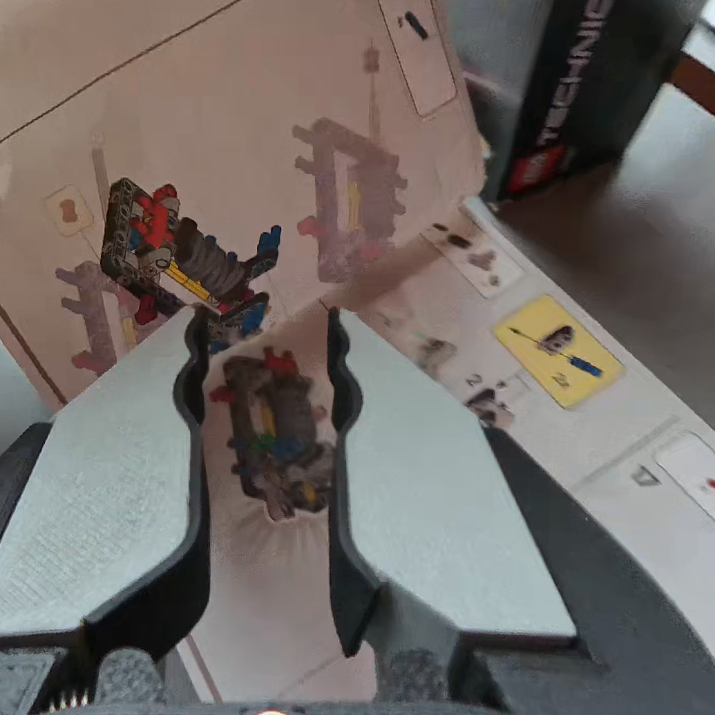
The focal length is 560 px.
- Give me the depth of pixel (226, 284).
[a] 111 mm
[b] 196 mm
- b
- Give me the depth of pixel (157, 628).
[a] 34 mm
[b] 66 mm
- b
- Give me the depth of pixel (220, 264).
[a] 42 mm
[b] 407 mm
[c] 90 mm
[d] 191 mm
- d
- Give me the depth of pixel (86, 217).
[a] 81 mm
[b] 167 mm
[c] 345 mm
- b
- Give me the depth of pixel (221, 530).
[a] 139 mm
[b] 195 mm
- b
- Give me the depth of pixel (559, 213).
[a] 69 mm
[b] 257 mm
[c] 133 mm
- b
